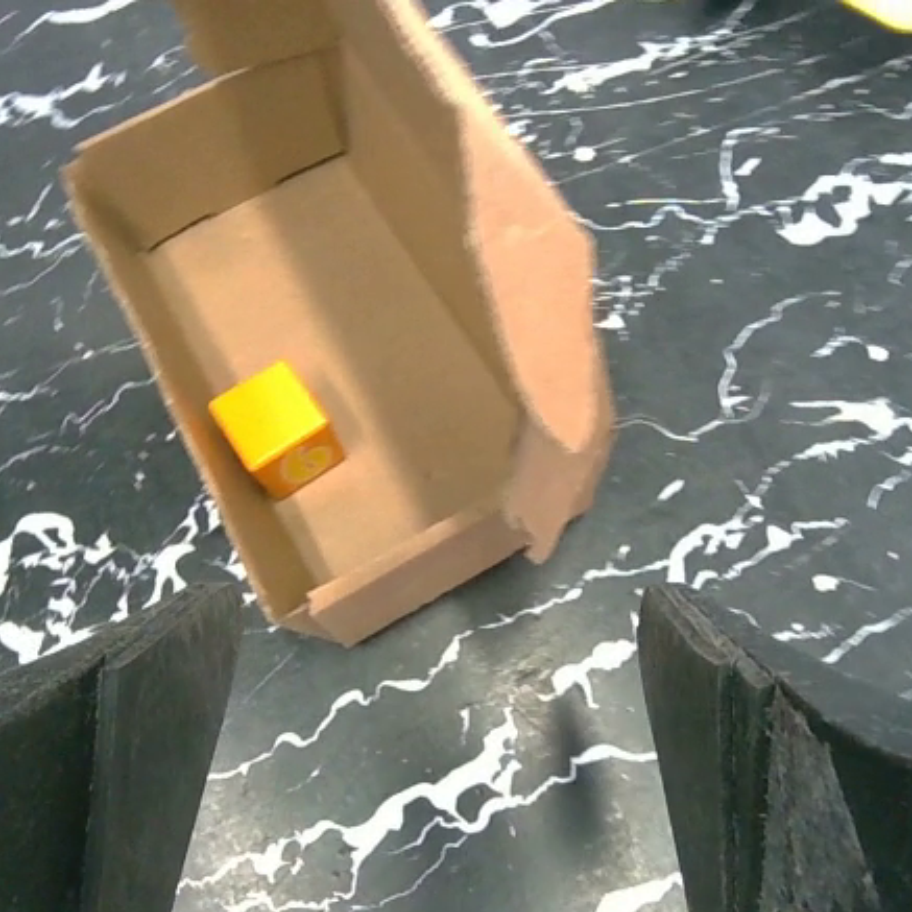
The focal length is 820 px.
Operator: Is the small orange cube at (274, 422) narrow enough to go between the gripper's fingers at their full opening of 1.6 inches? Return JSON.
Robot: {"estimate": true}
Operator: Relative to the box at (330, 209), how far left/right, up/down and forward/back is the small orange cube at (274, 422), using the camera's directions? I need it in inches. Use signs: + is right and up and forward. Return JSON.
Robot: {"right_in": -0.2, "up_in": -3.5, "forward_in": -2.5}
